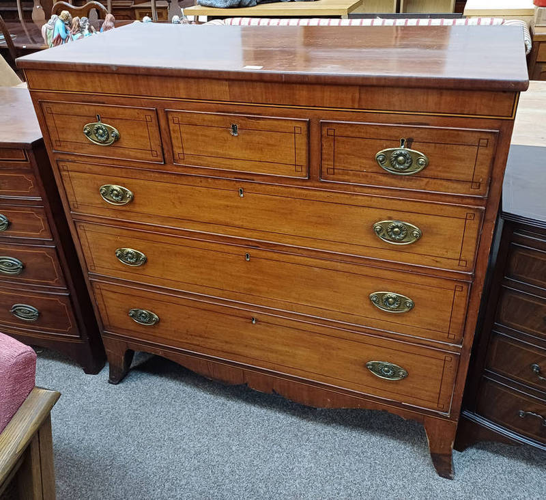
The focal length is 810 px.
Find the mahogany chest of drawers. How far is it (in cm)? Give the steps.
Location: (289, 202)
Opposite edges: (43, 130), (486, 260)
Size in pixels = sqrt((486 - 43)^2 + (260 - 130)^2) = 462 px
True size ≈ 112.5 cm
Depth = focal length * true size / size in pixels = 810 * 112.5 / 462 = 197.2 cm
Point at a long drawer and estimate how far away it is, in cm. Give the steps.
Location: (281, 213)
Opposite edges: (66, 186), (476, 240)
Size in pixels = sqrt((476 - 66)^2 + (240 - 186)^2) = 414 px
True size ≈ 99.7 cm
Depth = focal length * true size / size in pixels = 810 * 99.7 / 414 = 195.1 cm
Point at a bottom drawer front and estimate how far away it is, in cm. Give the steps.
Location: (282, 345)
Opposite edges: (99, 304), (451, 383)
Size in pixels = sqrt((451 - 99)^2 + (383 - 304)^2) = 361 px
True size ≈ 97.5 cm
Depth = focal length * true size / size in pixels = 810 * 97.5 / 361 = 218.8 cm
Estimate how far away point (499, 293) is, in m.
1.933
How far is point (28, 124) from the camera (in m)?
2.257
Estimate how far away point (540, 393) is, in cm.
200.5
